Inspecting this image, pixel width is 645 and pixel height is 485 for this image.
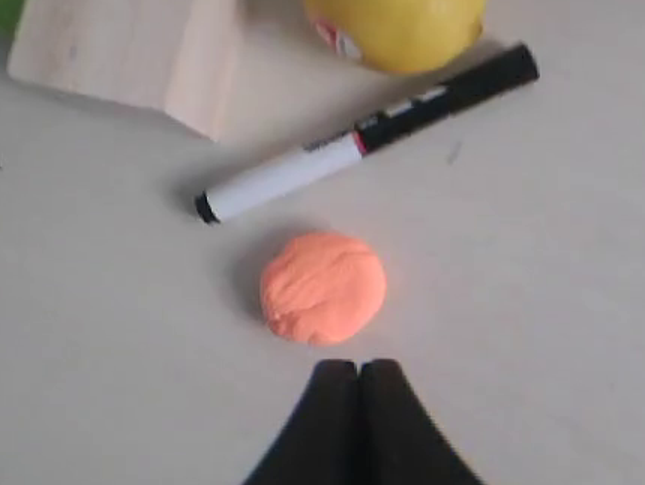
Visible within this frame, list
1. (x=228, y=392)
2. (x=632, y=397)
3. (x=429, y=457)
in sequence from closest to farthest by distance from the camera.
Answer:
(x=429, y=457) → (x=632, y=397) → (x=228, y=392)

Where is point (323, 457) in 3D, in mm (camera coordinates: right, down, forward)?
(0, 25, 88)

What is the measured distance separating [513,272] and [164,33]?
15.8 cm

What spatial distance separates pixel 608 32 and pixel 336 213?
130 mm

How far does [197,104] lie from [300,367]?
11.2 centimetres

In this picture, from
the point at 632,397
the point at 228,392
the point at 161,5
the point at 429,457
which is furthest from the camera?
the point at 228,392

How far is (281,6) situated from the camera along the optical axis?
311 mm

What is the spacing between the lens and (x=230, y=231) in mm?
309

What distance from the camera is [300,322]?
0.28m

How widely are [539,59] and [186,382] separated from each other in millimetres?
194

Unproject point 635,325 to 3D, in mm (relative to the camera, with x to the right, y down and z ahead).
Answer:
(119, 31, 279)

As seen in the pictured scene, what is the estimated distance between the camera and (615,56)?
28.5 centimetres

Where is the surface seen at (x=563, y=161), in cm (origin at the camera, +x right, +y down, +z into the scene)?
(9.5, -3.2, 28.6)

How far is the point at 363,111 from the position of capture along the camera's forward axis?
0.30 metres

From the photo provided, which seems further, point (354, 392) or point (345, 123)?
point (345, 123)

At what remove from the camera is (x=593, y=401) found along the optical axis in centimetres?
28.1

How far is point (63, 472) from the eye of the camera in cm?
31.8

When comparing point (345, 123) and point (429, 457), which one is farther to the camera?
point (345, 123)

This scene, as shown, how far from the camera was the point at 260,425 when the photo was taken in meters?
0.30

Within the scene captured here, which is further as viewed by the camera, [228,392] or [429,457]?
[228,392]

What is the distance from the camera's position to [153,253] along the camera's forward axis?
314 millimetres

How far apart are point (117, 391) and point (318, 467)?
0.25 meters

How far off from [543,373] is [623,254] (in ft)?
0.18
